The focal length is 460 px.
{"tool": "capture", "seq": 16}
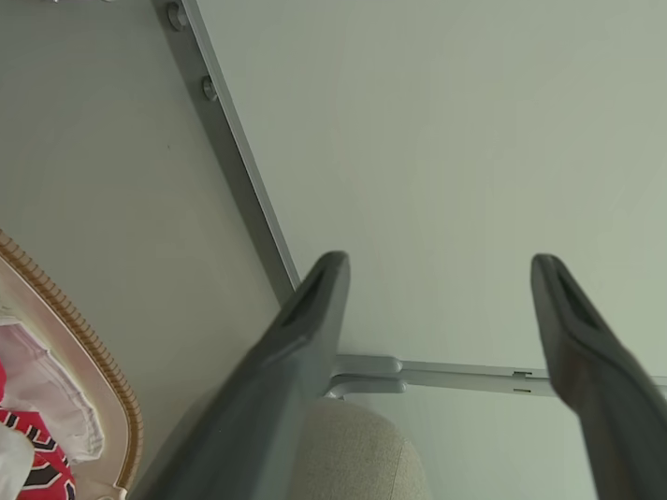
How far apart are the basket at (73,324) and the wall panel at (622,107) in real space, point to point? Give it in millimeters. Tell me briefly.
Looks like 604 millimetres.

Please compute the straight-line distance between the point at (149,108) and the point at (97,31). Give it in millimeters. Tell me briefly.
Roughly 107 millimetres.

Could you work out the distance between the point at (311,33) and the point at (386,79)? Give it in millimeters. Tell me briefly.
Just about 107 millimetres.

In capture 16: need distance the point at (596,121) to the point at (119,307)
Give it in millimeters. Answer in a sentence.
I'd say 643 millimetres.

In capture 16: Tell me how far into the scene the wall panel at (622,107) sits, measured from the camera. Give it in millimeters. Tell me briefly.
Estimated at 491 millimetres.

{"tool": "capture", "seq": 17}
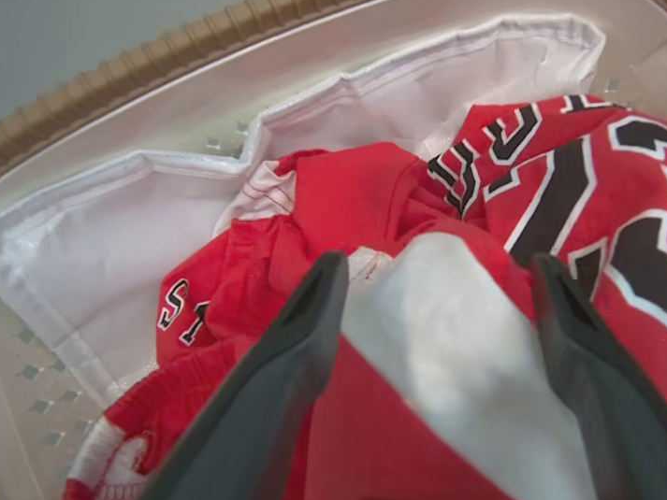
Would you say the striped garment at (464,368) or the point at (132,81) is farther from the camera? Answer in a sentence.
The point at (132,81) is the more distant one.

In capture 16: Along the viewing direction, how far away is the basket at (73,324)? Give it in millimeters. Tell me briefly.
400 millimetres or so.

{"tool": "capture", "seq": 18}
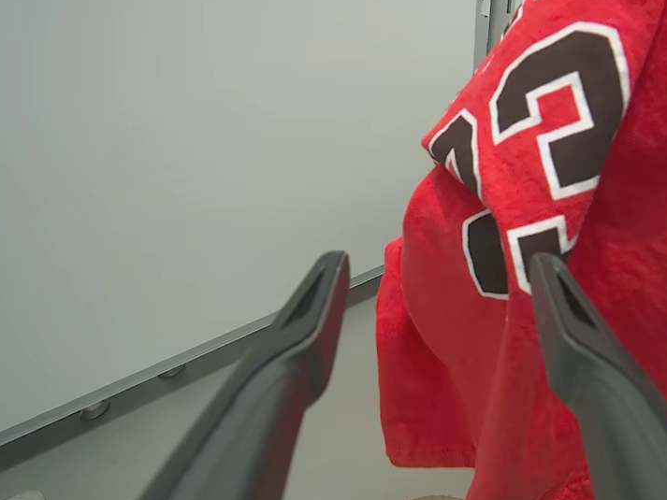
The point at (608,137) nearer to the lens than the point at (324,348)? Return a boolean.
False

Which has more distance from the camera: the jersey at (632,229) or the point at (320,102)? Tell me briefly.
The point at (320,102).

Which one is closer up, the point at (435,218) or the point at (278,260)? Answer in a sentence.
The point at (435,218) is nearer the lens.

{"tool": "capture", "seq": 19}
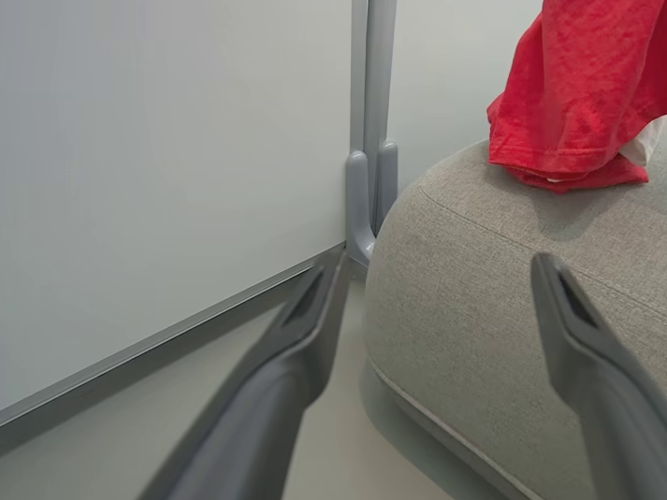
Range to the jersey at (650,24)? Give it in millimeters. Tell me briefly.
Maybe 257 millimetres.

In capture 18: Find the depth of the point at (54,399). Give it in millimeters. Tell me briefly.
643 millimetres from the camera.

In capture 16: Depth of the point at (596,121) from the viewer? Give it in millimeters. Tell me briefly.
Close to 513 millimetres.

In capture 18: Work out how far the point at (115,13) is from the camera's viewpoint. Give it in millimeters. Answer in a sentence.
It's about 480 millimetres away.

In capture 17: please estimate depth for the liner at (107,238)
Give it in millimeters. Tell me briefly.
Roughly 183 millimetres from the viewpoint.

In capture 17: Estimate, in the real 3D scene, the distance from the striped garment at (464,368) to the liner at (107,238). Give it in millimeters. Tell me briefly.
Approximately 145 millimetres.

